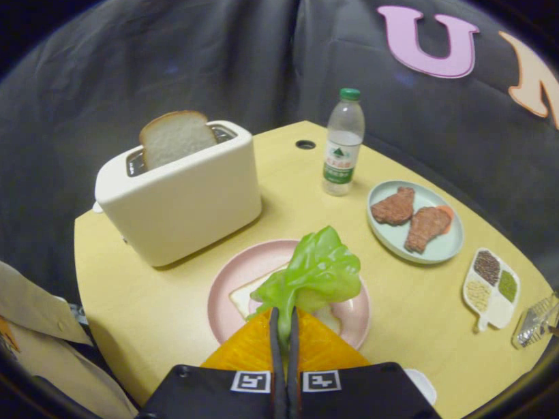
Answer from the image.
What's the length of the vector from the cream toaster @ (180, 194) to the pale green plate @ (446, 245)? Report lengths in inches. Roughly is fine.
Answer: About 17 inches.
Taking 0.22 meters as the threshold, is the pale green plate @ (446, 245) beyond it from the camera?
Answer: Yes
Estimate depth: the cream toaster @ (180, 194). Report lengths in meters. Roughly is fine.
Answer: Somewhere near 0.25 meters.
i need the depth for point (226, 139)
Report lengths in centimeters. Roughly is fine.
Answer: Somewhere near 29 centimeters.
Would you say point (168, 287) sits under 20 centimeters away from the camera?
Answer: No
